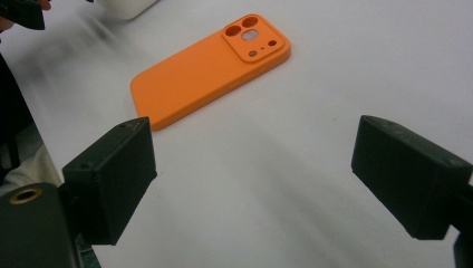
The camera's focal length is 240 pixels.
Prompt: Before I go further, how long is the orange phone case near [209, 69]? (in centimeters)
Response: 15.1cm.

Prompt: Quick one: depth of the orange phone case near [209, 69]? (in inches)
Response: 8.9in.

